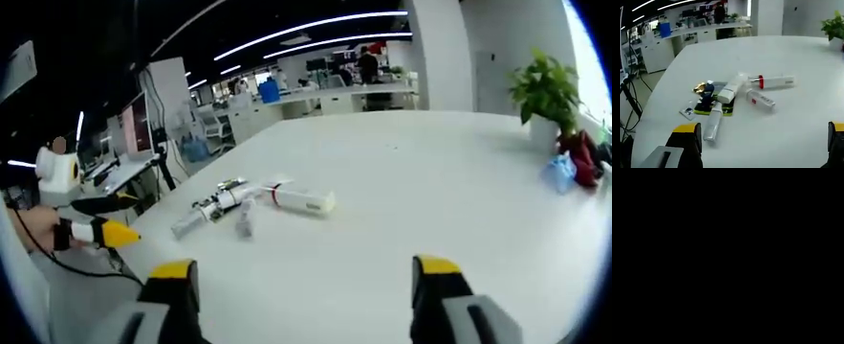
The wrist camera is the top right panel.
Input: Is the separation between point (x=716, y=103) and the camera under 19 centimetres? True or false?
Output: false
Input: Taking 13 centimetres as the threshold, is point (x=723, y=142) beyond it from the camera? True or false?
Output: true
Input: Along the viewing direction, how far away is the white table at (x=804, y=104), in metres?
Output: 0.284 metres
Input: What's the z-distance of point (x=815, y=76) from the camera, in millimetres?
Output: 394 millimetres
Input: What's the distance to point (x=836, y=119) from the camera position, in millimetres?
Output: 206 millimetres
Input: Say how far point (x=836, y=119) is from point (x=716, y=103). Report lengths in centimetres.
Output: 33.7 centimetres
